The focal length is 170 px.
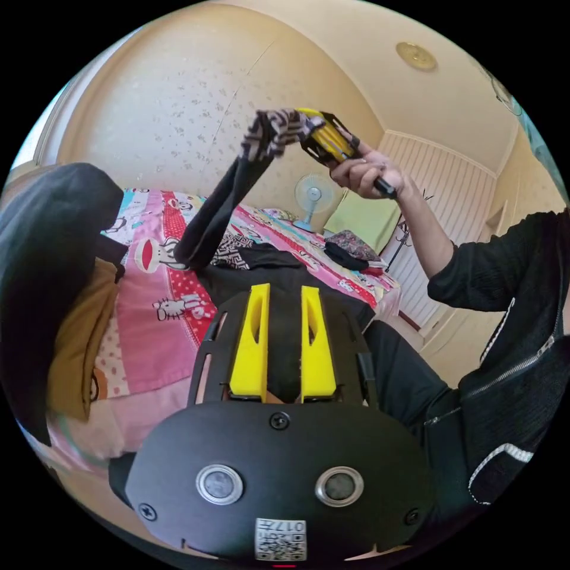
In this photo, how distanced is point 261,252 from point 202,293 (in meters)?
0.343

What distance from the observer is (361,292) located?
2.312 ft

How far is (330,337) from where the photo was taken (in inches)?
3.25

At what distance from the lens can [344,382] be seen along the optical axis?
0.206ft

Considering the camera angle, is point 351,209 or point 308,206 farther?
point 351,209

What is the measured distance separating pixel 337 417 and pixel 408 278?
3.016 metres

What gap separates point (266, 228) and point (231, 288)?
832 millimetres

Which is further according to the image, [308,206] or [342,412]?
[308,206]

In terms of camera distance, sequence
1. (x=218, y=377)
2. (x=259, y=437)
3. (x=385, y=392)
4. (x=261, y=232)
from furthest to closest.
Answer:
(x=261, y=232)
(x=385, y=392)
(x=218, y=377)
(x=259, y=437)

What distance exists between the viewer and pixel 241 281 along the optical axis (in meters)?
0.424

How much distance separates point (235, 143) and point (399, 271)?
2826 mm

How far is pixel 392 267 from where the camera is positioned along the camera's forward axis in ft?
7.968

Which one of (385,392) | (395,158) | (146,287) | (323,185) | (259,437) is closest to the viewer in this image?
(259,437)

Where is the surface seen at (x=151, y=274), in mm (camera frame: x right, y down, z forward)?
(-313, -37, 315)

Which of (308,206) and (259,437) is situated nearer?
(259,437)

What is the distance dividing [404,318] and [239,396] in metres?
3.285

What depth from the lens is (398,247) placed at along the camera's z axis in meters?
2.012

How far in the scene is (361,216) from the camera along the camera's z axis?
2.251 metres

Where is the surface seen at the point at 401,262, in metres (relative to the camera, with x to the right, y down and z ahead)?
(1.852, -0.462, 2.320)

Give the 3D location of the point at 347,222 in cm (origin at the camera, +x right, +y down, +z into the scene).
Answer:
(94.7, -105.8, 240.1)

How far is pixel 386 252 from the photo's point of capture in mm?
2285

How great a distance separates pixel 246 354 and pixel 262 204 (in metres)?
1.982

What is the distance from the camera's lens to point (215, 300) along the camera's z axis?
331mm
